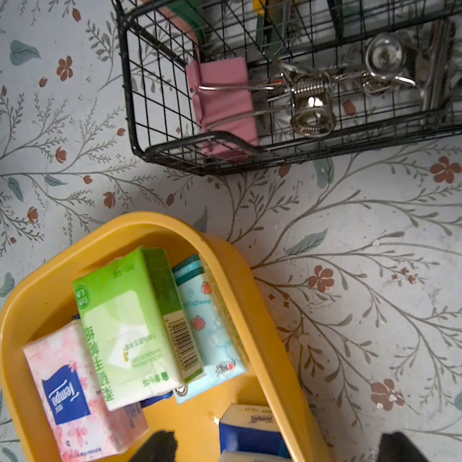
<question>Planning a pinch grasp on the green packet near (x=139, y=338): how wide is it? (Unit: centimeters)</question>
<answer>5.6</answer>
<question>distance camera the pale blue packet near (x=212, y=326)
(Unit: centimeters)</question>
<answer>20.4</answer>
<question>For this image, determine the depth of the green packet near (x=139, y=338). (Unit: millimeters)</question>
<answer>180</answer>
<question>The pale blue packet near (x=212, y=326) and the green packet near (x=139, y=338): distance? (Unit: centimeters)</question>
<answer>4.2</answer>
